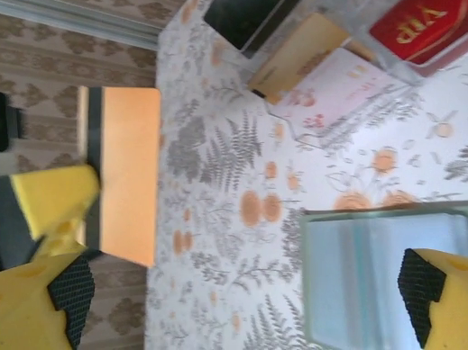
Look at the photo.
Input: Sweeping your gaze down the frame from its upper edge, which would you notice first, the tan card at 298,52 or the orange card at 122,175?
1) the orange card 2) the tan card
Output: 2
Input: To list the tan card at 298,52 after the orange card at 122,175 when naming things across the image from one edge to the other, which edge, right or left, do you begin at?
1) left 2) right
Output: 1
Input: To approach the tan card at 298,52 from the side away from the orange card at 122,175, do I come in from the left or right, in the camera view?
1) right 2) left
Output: 1
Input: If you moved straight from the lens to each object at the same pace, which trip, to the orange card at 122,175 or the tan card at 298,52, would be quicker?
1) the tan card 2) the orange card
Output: 2
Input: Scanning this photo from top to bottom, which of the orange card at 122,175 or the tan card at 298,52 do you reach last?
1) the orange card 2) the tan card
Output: 1
